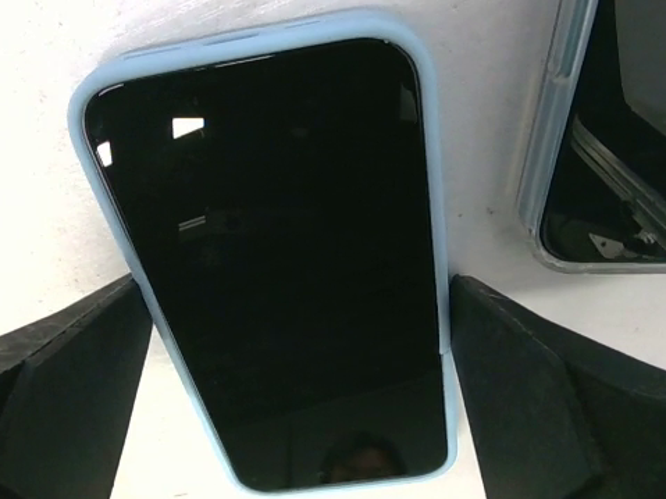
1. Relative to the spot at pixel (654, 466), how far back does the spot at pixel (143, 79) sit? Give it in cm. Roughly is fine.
4 cm
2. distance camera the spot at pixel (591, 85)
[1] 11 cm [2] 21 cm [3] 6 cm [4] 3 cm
1
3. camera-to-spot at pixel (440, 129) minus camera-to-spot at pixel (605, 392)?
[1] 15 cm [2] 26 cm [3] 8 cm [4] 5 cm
4
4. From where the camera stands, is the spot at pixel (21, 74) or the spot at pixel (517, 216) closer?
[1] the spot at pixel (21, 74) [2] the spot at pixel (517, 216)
1
